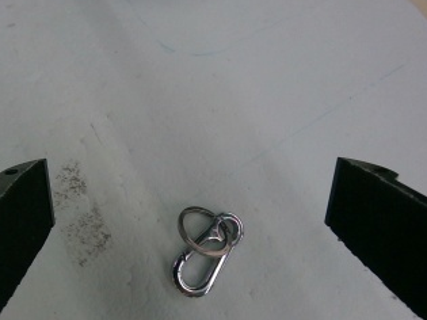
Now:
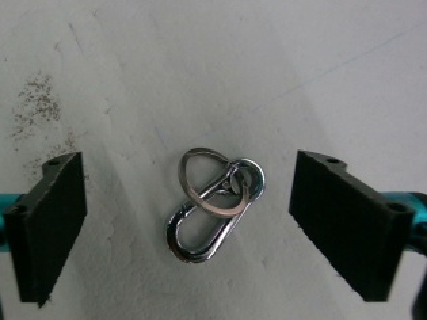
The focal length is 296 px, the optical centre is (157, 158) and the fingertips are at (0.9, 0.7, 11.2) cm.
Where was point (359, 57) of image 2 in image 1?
[302, 130]
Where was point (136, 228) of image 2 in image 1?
[149, 273]
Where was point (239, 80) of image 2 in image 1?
[216, 154]
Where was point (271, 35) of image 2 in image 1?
[236, 120]
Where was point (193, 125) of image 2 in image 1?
[185, 190]
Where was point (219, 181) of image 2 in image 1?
[208, 231]
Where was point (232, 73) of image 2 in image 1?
[210, 150]
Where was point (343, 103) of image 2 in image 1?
[295, 164]
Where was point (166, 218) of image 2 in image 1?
[171, 263]
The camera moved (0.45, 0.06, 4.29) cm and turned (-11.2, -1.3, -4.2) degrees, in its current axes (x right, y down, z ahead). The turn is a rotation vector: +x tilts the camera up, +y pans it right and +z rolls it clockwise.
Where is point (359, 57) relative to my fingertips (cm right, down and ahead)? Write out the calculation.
In image 1: (302, 130)
Lens distortion: small
With the camera's turn undone = (302, 130) rotated by (11.2, 1.3, 4.2) degrees = (320, 81)
Disparity in x = 320 - 359 = -39 px
Pixels from centre = 320 - 157 = 163 px
Depth = (focal length · move right - pixels from centre · move ahead) / disparity = (296 · 0.45 - 163 · 4.29) / (-39) = (133.2 - 699.27) / (-39) = -566.07 / (-39) = 14.5 cm
Right of the camera ≈ 10.1 cm
Down from the camera ≈ -5.0 cm
From the fingertips = (right, down, depth) - fingertips = (10.1, -5.0, 14.5) - (0.9, 0.7, 11.2) = (9.2, -5.7, 3.3) cm
Is that point where the fingertips would close? no
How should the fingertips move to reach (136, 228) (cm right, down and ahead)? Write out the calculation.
In image 1: (149, 273)
Lens distortion: small
With the camera's turn undone = (149, 273) rotated by (11.2, 1.3, 4.2) degrees = (150, 210)
Disparity in y = 210 - 228 = -18 px
Pixels from centre = 210 - 158 = 52 px
Depth = (focal length · move down - pixels from centre · move ahead) / disparity = (296 · 0.06 - 52 · 4.29) / (-18) = (17.76 - 223.08) / (-18) = -205.32 / (-18) = 11.4 cm
Right of the camera = (x - centre x) · depth / focal length = (136 - 157) · 11.4 / 296 = -0.8 cm
Down from the camera = (y - centre y) · depth / focal length = (228 - 158) · 11.4 / 296 = 2.7 cm
From the fingertips = (right, down, depth) - fingertips = (-0.8, 2.7, 11.4) - (0.9, 0.7, 11.2) = (-1.7, 2.0, 0.2) cm
Is that point where the fingertips would close? no
